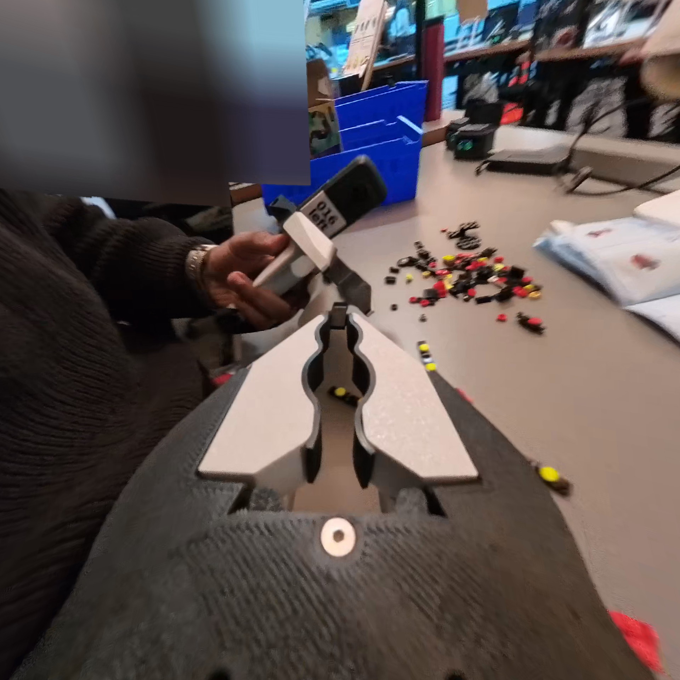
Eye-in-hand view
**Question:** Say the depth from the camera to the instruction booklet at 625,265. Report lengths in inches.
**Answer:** 10.7 inches

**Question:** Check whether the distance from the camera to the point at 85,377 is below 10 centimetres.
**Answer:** No

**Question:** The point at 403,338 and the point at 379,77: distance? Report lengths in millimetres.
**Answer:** 4444 millimetres

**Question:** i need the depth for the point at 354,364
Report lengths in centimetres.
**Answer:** 10.8 centimetres

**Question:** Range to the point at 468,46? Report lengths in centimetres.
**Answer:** 220.6 centimetres

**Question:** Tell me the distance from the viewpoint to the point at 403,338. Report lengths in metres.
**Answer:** 0.290 metres

